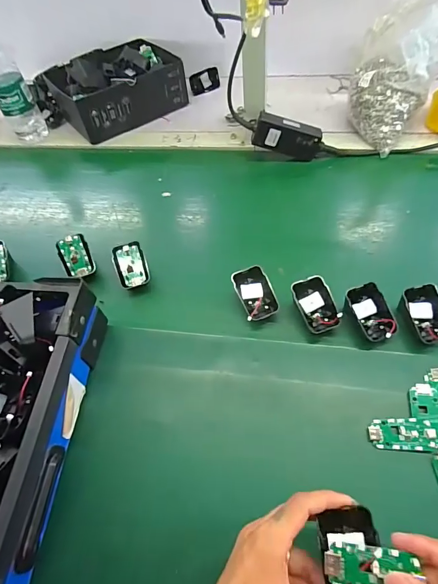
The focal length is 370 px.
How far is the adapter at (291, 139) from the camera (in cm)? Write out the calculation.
Edges: (255, 127), (320, 149)
Physical span ≈ 11.9 cm
Span in the image = sqrt((320 - 255)^2 + (149 - 127)^2) = 69 px
Distance from the camera = focal length * physical span / span in the image = 370 * 11.9 / 69 = 63.8 cm
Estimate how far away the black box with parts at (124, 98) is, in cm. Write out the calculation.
Edges: (60, 112), (181, 61)
Physical span ≈ 28.2 cm
Span in the image = sqrt((181 - 60)^2 + (112 - 61)^2) = 131 px
Distance from the camera = focal length * physical span / span in the image = 370 * 28.2 / 131 = 79.6 cm
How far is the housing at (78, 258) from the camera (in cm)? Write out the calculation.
Edges: (67, 235), (84, 278)
Physical span ≈ 6.7 cm
Span in the image = sqrt((84 - 67)^2 + (278 - 235)^2) = 46 px
Distance from the camera = focal length * physical span / span in the image = 370 * 6.7 / 46 = 53.9 cm
